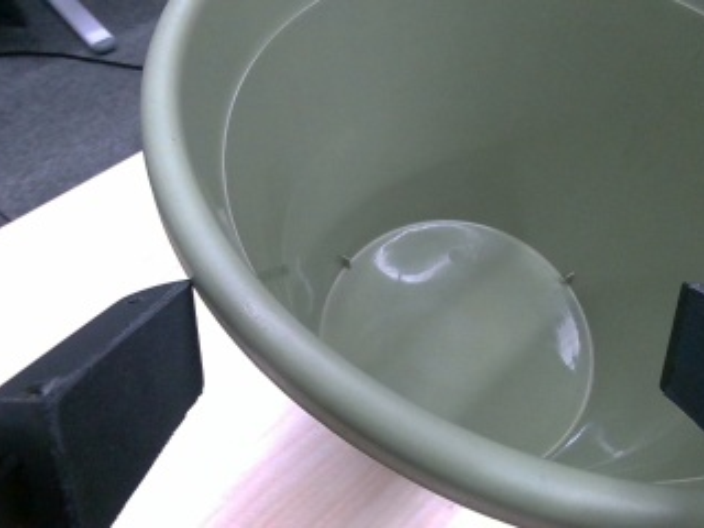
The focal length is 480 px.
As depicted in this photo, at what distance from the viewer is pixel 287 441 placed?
0.263 metres

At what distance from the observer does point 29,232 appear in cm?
33.8

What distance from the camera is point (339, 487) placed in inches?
9.85

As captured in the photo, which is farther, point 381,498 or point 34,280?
point 34,280

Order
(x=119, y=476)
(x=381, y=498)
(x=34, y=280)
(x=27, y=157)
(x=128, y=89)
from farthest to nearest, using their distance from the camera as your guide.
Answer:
(x=128, y=89) > (x=27, y=157) > (x=34, y=280) > (x=381, y=498) > (x=119, y=476)

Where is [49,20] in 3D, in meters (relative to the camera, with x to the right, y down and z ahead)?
(-0.924, -0.747, 1.535)

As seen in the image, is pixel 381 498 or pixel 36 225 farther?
pixel 36 225

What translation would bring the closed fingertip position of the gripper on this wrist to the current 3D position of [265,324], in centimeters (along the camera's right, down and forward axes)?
(-3.3, 0.3, -3.1)

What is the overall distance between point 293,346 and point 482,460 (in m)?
0.034

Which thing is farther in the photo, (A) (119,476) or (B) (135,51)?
(B) (135,51)

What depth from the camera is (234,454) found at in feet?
0.856

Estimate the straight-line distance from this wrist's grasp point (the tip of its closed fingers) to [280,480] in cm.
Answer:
18.5

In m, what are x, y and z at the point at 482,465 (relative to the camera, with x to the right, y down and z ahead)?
(0.019, 0.030, 0.069)

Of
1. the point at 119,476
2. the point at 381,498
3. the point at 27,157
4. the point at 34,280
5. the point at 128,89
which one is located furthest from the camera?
the point at 128,89

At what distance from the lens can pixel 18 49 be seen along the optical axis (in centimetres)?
147.0

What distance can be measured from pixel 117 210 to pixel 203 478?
194 mm

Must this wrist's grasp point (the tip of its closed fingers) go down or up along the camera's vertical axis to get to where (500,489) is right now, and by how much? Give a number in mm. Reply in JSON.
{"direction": "down", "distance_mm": 25}

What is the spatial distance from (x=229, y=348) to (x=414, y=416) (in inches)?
9.20

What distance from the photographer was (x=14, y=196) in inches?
47.39

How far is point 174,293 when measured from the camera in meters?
0.078

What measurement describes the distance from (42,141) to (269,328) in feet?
4.842

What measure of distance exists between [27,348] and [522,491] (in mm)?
314

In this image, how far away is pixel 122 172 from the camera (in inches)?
14.26

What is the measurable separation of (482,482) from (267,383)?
0.224 meters

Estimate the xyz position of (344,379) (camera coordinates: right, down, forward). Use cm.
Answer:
(-0.1, 1.8, 7.6)

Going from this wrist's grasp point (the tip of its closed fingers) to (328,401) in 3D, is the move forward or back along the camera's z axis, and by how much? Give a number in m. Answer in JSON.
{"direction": "back", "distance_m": 0.037}

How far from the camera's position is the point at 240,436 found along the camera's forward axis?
265mm
